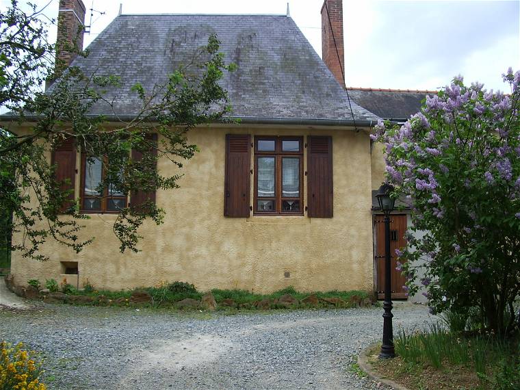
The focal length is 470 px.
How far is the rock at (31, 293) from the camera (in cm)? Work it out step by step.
Opposite edges: (23, 293), (39, 293)
Actual size ≈ 34.5 cm
Size in the image = 39 − 23 = 16 px
Distance = focal length × actual size ÷ size in the image = 470 × 34.5 ÷ 16 = 1013.4 cm
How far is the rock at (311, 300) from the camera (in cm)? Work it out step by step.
Opposite edges: (301, 300), (318, 300)
Actual size ≈ 37.8 cm
Size in the image = 318 − 301 = 17 px
Distance = focal length × actual size ÷ size in the image = 470 × 37.8 ÷ 17 = 1045.1 cm
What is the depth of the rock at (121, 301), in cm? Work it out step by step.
Opposite edges: (112, 301), (129, 301)
Actual size ≈ 35.5 cm
Size in the image = 129 − 112 = 17 px
Distance = focal length × actual size ÷ size in the image = 470 × 35.5 ÷ 17 = 981.5 cm
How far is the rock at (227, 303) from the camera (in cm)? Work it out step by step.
Opposite edges: (220, 302), (236, 305)
Actual size ≈ 34.0 cm
Size in the image = √((236 − 220)² + (305 − 302)²) = 16 px
Distance = focal length × actual size ÷ size in the image = 470 × 34.0 ÷ 16 = 998.8 cm
